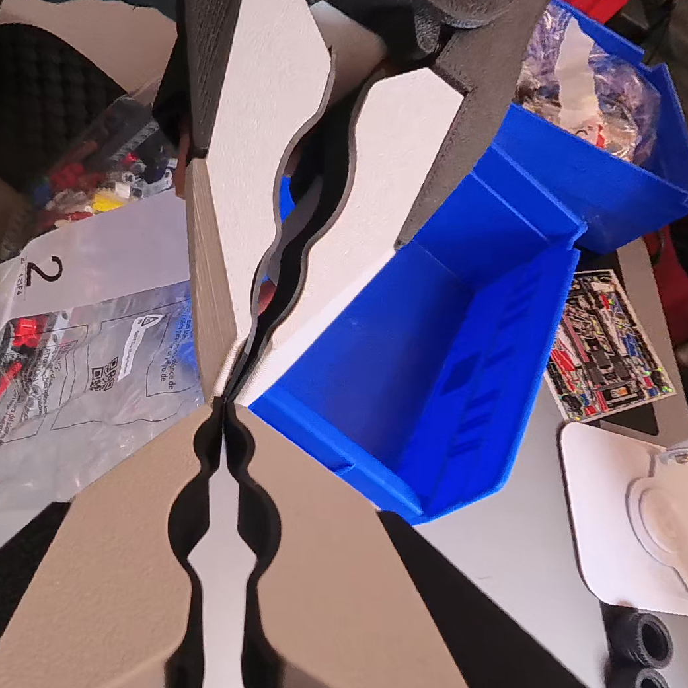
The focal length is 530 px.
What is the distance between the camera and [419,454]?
1.362 feet

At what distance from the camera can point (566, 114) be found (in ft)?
2.230

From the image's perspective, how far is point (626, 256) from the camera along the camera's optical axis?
0.773 metres

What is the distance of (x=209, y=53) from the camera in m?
0.134

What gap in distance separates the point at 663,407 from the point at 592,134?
0.297 meters

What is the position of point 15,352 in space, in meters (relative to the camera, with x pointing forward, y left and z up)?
(0.221, 0.148, -0.003)

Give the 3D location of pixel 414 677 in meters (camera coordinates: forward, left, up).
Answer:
(0.063, -0.009, -0.042)

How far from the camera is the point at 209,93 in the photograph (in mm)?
135

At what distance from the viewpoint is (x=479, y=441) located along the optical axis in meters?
0.376

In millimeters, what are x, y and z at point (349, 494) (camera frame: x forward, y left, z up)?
(97, -1, -28)

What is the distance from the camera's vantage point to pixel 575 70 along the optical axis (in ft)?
2.337

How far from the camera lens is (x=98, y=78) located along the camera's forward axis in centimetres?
42.3

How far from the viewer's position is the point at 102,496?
87 millimetres

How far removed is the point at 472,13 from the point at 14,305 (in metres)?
0.198
